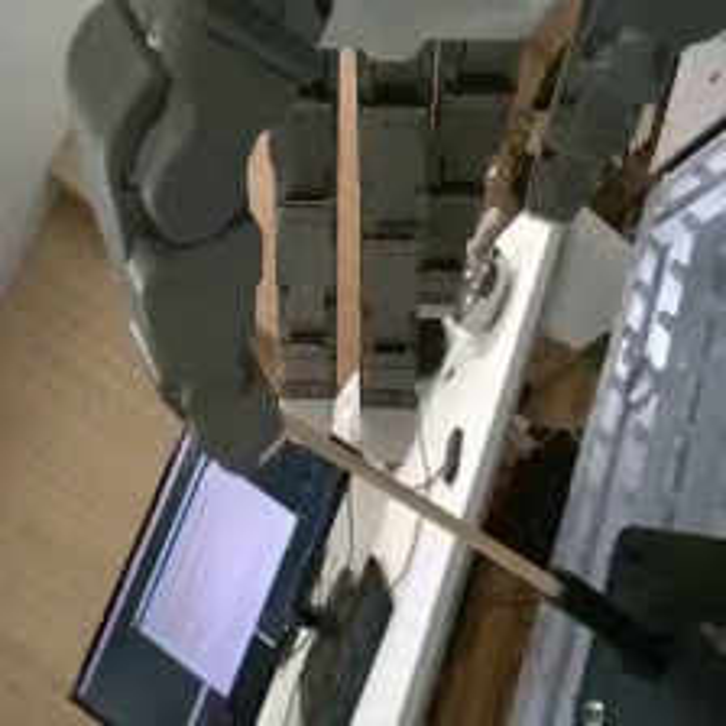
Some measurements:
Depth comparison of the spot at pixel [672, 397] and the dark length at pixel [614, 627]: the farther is the spot at pixel [672, 397].
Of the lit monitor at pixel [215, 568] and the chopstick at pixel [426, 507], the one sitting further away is the lit monitor.
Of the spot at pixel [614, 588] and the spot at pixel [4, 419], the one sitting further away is the spot at pixel [4, 419].
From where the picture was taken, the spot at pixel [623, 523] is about 21.3cm away.
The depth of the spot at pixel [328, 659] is 76.1cm.
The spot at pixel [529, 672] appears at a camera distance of 23.0cm.
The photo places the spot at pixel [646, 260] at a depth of 26.7cm.
